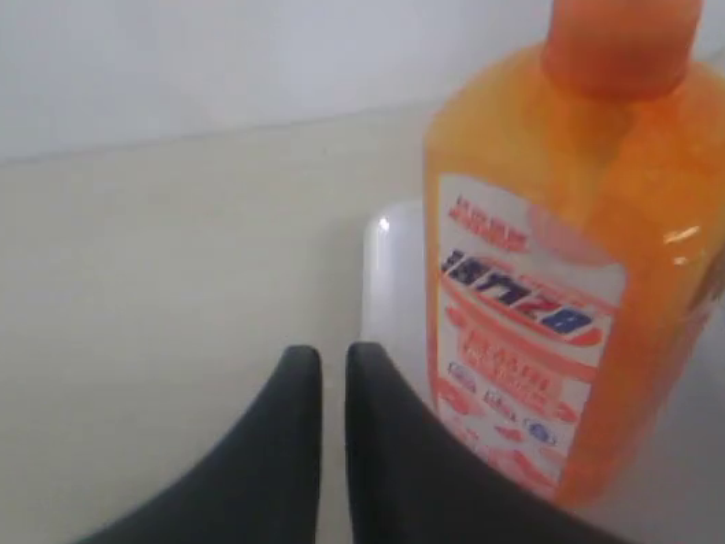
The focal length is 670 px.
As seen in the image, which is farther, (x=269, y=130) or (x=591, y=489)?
(x=269, y=130)

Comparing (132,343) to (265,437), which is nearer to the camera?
(265,437)

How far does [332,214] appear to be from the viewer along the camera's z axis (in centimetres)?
45.9

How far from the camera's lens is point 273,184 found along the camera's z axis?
0.482 m

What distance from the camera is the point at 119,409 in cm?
36.6

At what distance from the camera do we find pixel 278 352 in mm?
385

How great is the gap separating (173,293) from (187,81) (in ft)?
0.544

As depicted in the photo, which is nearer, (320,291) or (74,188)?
(320,291)

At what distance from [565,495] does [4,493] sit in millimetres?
266

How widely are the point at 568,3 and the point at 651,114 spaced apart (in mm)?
38

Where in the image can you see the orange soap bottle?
(580, 241)

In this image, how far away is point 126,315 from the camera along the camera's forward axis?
1.340 ft

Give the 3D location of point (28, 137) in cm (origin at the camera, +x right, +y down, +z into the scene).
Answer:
(-25.5, -10.2, 50.2)

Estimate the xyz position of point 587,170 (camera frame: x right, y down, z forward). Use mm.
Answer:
(60, -27, 182)

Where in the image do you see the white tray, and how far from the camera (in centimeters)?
(392, 272), 41.9 centimeters

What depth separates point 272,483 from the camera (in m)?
0.072

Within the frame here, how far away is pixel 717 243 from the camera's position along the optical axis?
17.6 cm

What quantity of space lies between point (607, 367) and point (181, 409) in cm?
23.5

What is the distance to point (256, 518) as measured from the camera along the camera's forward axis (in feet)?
0.207
